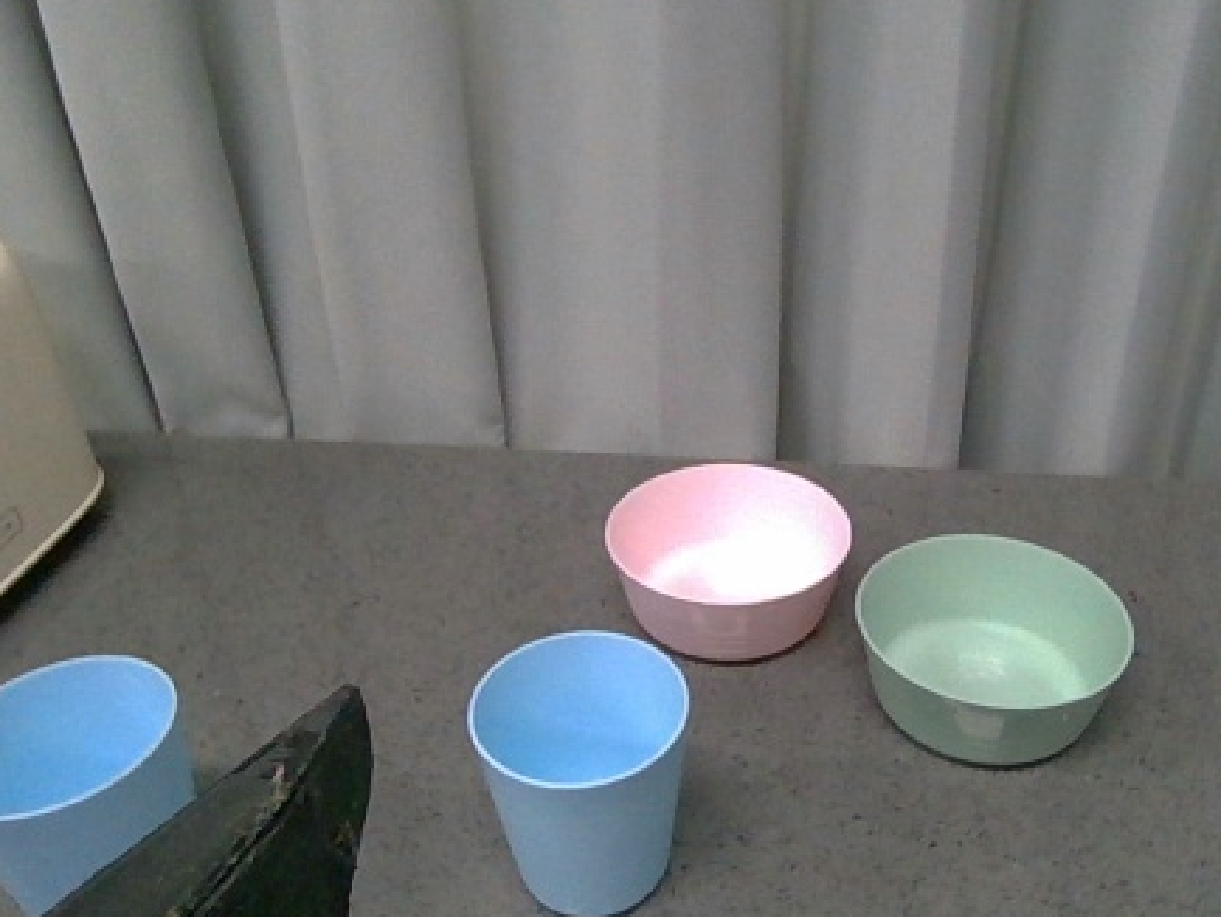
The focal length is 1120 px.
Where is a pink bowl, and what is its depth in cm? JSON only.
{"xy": [724, 549], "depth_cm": 61.0}
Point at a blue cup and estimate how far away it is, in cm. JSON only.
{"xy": [580, 718], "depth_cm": 44.1}
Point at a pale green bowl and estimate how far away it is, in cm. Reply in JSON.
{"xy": [1000, 642], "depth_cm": 54.1}
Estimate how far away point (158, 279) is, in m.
0.661
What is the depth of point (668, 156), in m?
0.599
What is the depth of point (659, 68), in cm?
57.5
